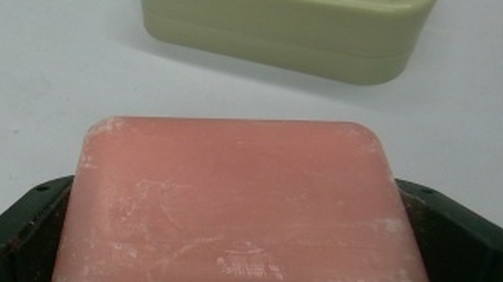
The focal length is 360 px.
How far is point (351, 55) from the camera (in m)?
0.141
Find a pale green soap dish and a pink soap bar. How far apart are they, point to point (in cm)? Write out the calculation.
Pale green soap dish: pixel (296, 22), depth ≈ 13.9 cm
Pink soap bar: pixel (243, 229), depth ≈ 7.3 cm
Offset in the image plane ≈ 7.7 cm
Depth offset = 13.9 − 7.3 = 6.6 cm
Straight-line distance = √(offset in the image plane² + depth offset²) = √(7.7² + 6.6²) = 10.1 cm
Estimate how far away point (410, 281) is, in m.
0.068
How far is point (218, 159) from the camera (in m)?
0.083
